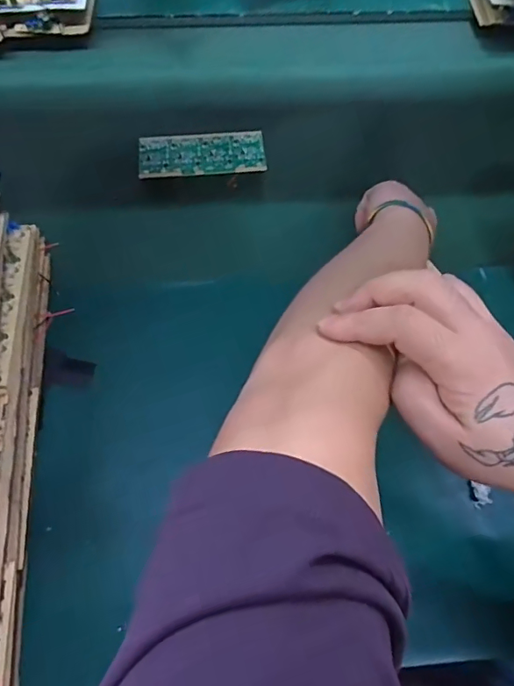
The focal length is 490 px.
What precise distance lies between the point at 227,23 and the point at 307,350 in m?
0.573

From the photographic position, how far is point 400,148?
603 millimetres

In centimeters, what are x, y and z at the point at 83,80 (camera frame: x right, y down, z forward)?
(-22.0, -33.4, 62.1)

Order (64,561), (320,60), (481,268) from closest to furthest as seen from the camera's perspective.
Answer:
(64,561) → (481,268) → (320,60)

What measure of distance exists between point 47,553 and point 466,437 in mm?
329

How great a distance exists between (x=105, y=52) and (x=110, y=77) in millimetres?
33

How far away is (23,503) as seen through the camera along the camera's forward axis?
1.207 feet

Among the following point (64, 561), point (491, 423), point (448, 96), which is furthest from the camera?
point (448, 96)

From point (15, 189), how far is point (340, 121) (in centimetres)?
41.0

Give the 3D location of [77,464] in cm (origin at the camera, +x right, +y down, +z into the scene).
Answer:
(-15.3, 10.3, 41.6)

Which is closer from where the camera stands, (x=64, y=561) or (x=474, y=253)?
(x=64, y=561)

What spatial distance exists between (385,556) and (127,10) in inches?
28.66

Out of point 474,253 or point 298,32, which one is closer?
point 474,253

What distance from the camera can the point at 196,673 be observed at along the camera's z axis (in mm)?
146

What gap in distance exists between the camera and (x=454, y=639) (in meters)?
0.372

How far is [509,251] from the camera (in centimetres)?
50.1

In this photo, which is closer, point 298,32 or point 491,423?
point 491,423

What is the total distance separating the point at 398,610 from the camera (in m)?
0.185

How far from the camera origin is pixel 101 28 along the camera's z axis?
2.070 ft

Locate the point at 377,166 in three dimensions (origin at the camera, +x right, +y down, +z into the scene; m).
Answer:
(0.153, -0.225, 0.621)

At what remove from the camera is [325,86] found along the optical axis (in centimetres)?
62.6

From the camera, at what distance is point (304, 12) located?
64.0cm

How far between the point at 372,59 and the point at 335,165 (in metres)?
0.128
